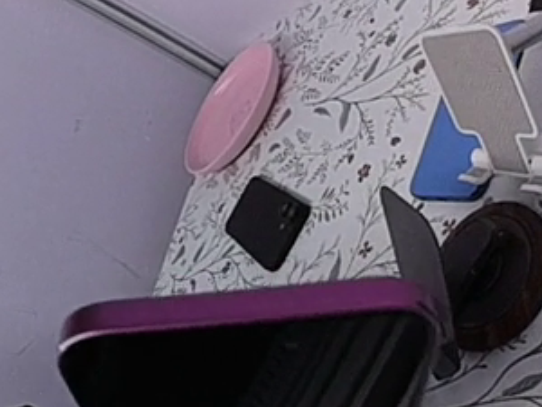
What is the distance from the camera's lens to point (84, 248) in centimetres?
84.3

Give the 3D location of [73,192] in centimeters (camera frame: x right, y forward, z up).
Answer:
(-28.2, 84.9, 1.7)

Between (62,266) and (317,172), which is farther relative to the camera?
(62,266)

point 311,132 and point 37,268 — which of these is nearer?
point 311,132

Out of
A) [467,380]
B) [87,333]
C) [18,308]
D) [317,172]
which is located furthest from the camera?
[18,308]

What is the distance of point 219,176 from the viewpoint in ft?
2.580

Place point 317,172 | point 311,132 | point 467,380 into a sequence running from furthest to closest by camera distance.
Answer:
point 311,132 → point 317,172 → point 467,380

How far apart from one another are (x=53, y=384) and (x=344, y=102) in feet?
1.757

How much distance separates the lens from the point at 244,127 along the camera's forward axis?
2.383 ft

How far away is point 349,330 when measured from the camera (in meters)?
0.102

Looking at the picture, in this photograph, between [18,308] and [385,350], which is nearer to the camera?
[385,350]

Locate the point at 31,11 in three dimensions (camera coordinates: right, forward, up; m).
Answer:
(-0.360, 0.860, 0.296)

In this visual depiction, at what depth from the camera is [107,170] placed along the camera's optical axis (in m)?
0.884

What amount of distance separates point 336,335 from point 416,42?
48.3 centimetres

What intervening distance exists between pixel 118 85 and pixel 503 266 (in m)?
0.724

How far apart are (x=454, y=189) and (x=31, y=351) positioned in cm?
61.7

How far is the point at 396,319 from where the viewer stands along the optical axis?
4.00 inches

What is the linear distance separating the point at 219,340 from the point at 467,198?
1.058 ft

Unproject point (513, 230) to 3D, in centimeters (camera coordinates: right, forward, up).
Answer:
(14.1, 34.0, -1.4)

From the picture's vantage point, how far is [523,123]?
309 millimetres

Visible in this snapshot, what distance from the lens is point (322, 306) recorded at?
0.100 m

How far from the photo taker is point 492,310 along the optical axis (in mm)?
324

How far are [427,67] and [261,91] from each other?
261 mm
